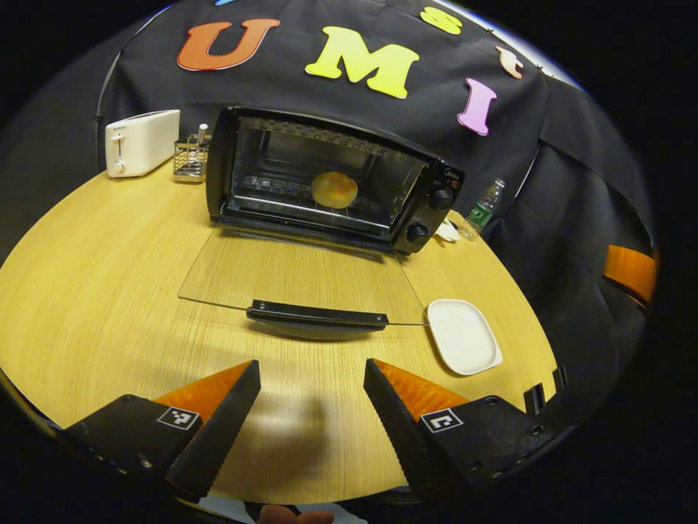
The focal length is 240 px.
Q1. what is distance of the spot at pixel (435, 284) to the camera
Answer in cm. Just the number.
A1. 34.3

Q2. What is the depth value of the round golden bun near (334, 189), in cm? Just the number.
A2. 29.4

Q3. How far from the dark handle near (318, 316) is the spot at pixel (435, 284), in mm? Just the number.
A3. 220

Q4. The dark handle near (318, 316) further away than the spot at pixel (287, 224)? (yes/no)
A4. no

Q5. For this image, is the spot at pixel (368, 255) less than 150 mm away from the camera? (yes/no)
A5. no

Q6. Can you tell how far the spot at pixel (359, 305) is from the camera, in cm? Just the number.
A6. 26.0

